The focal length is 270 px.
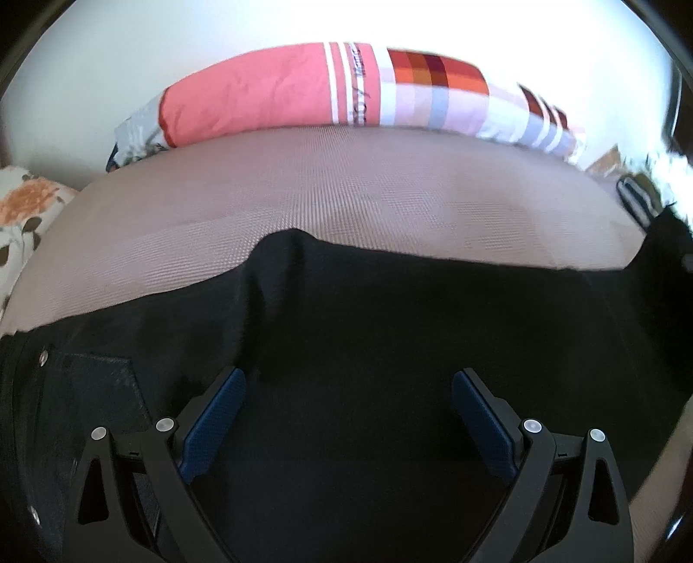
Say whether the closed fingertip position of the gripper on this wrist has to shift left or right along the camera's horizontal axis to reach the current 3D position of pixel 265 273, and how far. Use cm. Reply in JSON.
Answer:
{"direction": "left", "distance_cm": 4.4}

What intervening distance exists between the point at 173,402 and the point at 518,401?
166 millimetres

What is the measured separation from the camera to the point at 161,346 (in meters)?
0.110

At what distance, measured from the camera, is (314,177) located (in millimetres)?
255

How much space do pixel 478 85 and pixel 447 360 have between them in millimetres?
459

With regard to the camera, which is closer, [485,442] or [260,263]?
[485,442]

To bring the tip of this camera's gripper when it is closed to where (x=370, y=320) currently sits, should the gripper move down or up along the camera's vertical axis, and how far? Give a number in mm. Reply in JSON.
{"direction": "up", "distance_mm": 21}

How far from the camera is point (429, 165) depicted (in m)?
0.286

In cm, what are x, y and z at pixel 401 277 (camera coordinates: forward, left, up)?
(15.0, -3.1, 0.9)

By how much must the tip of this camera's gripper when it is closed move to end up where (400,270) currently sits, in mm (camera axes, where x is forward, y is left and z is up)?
(22, -31, 47)

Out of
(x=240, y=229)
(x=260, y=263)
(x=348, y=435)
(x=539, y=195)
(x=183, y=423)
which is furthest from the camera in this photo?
(x=539, y=195)

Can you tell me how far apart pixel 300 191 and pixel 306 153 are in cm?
9.8

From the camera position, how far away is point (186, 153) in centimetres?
33.0

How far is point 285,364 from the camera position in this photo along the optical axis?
0.117 metres

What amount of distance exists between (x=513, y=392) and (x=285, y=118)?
0.447 metres

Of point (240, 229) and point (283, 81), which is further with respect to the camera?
point (283, 81)

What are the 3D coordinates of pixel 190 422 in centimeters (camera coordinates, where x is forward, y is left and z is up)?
(6.6, 5.0, -4.1)

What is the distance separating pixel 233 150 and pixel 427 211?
0.929 feet

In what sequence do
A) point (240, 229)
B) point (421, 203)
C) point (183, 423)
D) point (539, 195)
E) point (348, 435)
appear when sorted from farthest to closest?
point (539, 195) → point (421, 203) → point (240, 229) → point (348, 435) → point (183, 423)

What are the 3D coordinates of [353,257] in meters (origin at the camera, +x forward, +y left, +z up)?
(0.154, -0.003, 0.020)

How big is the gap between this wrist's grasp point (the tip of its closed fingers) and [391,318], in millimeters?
31

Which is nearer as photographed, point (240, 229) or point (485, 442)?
point (485, 442)

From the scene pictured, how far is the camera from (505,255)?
0.190 m

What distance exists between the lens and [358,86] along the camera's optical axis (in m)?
0.312

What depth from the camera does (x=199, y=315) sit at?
5.01 inches

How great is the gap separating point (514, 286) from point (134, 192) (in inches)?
17.34

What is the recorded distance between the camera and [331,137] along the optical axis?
1.106 ft
